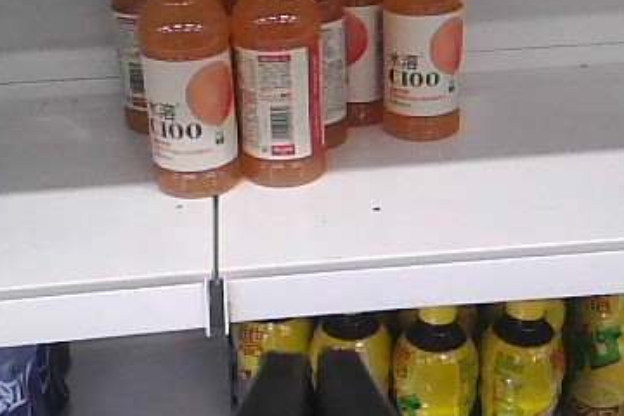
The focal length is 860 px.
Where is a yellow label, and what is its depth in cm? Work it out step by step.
Position in the image: (519, 378)
Edges: (481, 401), (554, 409)
Size in the image = sqrt((554 - 481)^2 + (409 - 401)^2) = 73 px
Physical size ≈ 5.6 cm
Distance = focal length * physical size / size in the image = 860 * 5.6 / 73 = 66.0 cm
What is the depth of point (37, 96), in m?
0.815
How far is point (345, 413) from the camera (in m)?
0.097
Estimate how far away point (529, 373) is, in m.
0.662
